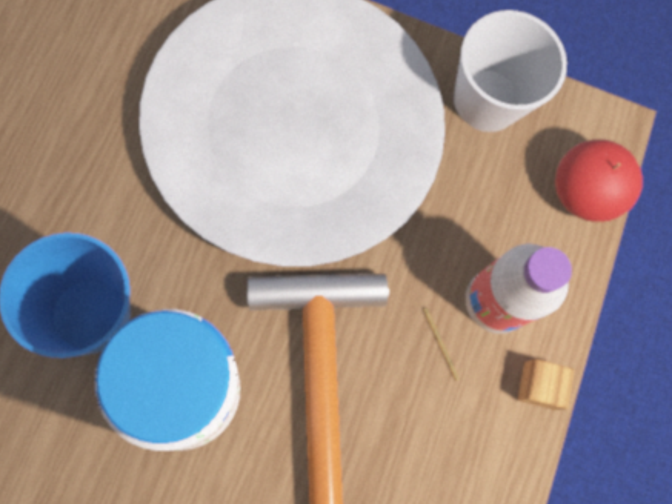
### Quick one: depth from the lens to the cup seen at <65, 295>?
669 millimeters

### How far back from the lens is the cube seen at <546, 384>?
660 millimeters

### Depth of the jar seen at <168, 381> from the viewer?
524 millimeters

